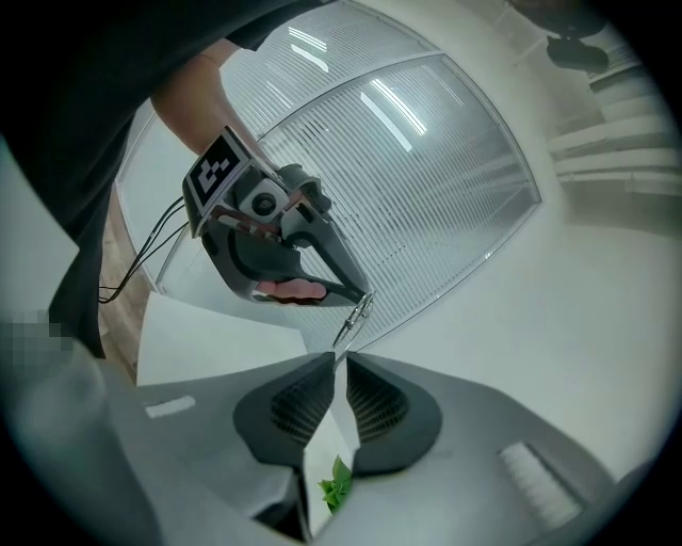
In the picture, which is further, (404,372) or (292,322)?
(292,322)

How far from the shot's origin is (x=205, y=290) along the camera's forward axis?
27.20 inches

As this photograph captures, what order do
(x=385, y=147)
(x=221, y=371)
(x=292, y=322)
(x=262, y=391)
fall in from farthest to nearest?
(x=292, y=322)
(x=385, y=147)
(x=221, y=371)
(x=262, y=391)

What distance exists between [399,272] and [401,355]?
0.377m

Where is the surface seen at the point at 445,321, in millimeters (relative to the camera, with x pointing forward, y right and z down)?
(627, 465, 223)

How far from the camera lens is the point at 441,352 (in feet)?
1.918

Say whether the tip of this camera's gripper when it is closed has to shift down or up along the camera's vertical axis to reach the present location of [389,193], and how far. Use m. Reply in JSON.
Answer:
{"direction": "up", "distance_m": 0.364}

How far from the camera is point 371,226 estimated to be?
62.8cm

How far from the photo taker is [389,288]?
2.256 feet

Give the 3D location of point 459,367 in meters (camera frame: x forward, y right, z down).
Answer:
(0.514, 0.484, 0.392)

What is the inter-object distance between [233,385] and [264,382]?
0.013 m

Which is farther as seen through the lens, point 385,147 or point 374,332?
point 374,332

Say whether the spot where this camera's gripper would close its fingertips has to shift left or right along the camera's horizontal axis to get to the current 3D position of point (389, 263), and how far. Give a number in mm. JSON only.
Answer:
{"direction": "right", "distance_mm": 210}

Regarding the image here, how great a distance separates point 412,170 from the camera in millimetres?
564

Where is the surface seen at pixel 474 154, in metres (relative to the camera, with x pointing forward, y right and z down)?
(0.519, 0.617, -0.542)

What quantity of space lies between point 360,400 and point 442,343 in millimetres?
711

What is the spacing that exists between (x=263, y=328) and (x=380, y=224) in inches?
23.93

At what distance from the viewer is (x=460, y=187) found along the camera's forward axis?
57.0 centimetres

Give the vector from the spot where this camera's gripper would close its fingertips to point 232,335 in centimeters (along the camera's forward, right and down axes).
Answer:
(31.4, -32.4, 14.3)

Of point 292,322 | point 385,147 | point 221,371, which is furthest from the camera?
point 292,322

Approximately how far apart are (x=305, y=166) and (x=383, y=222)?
0.387 metres

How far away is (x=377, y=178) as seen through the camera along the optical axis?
58.1 centimetres

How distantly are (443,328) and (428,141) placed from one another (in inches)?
32.06

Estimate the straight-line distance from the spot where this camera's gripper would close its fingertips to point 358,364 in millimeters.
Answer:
28

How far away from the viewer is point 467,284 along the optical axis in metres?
0.631

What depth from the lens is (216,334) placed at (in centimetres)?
37.5
